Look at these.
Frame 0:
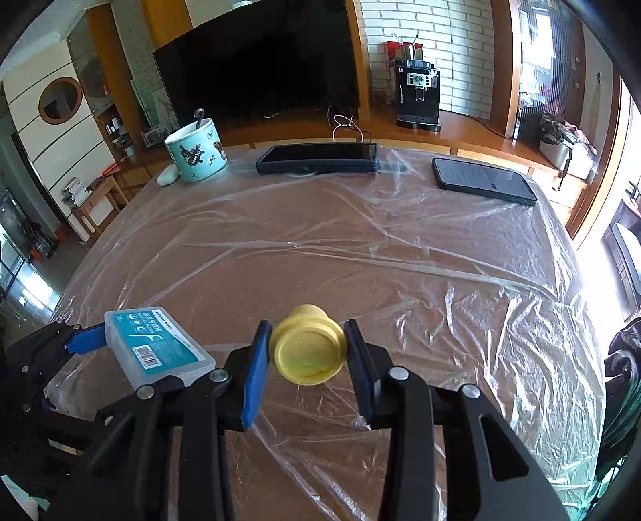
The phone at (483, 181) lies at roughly 230 mm from the camera.
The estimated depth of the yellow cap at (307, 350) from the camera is 105 mm.
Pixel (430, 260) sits 184 mm from the camera.
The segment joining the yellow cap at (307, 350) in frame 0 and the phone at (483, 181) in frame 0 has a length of 284 mm.
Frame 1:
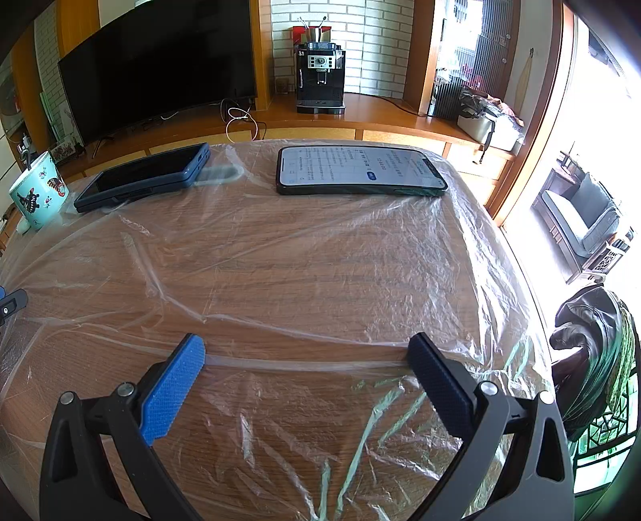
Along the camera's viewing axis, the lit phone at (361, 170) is 184 mm out.
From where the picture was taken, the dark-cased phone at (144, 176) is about 177 mm away.
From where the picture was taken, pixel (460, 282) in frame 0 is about 166 mm away.
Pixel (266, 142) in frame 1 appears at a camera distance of 225 mm.
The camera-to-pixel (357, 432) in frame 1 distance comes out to 88 mm.
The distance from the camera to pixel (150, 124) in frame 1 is 1091 mm.
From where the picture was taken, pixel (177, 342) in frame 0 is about 138 mm away.
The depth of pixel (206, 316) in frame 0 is 187 mm.
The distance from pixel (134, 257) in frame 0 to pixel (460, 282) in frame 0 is 352 mm.
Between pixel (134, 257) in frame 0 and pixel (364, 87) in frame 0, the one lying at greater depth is pixel (364, 87) in frame 0.
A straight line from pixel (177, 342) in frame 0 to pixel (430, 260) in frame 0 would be 196 mm long.
